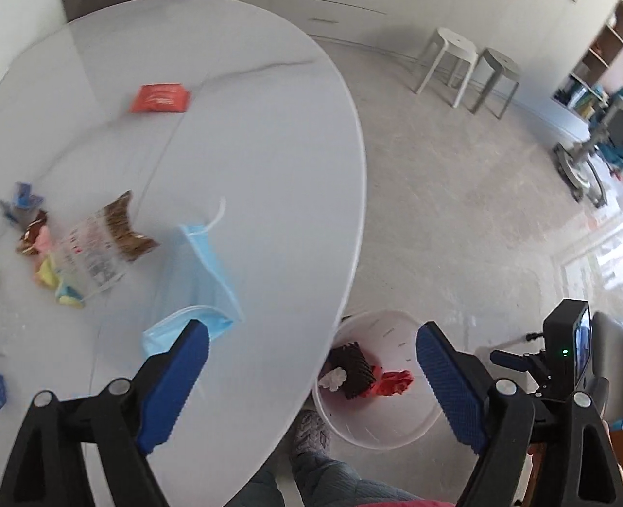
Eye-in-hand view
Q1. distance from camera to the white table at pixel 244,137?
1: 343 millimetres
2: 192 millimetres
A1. 1: 343 millimetres

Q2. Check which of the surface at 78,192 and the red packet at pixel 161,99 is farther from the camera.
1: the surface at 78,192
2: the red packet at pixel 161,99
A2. 2: the red packet at pixel 161,99

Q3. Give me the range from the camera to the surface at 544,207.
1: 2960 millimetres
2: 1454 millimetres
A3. 2: 1454 millimetres

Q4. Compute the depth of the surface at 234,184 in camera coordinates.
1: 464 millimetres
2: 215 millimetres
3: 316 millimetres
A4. 3: 316 millimetres

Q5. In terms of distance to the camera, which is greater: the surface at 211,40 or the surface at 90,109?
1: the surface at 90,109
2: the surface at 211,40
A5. 2: the surface at 211,40

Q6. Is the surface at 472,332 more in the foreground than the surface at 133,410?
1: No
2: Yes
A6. 1: No

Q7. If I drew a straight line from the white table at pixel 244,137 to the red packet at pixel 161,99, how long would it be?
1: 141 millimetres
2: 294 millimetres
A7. 1: 141 millimetres

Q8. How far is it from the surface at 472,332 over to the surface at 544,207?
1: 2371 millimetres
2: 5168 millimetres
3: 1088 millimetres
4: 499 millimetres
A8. 3: 1088 millimetres

